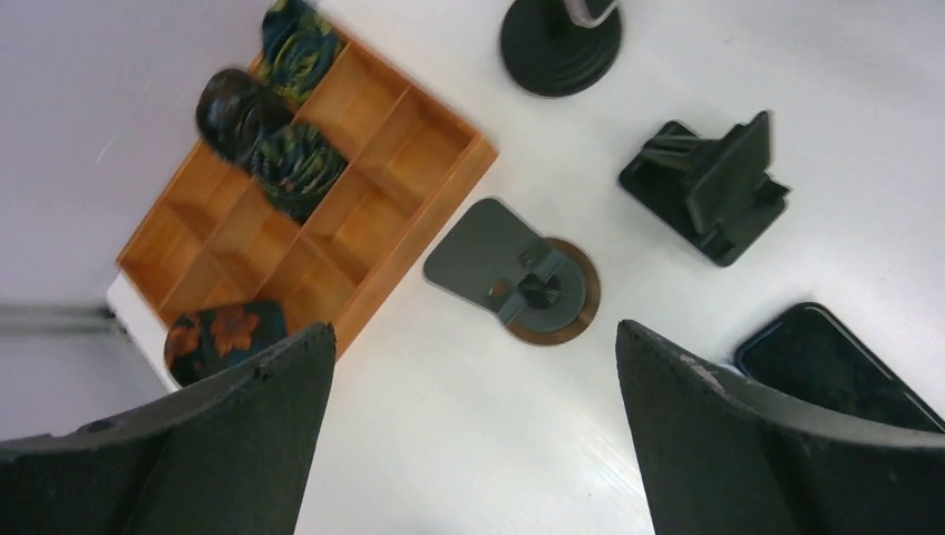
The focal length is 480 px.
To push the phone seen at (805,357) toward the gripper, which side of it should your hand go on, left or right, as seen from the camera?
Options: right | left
right
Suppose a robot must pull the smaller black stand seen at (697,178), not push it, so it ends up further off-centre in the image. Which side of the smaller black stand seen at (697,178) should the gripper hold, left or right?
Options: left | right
right
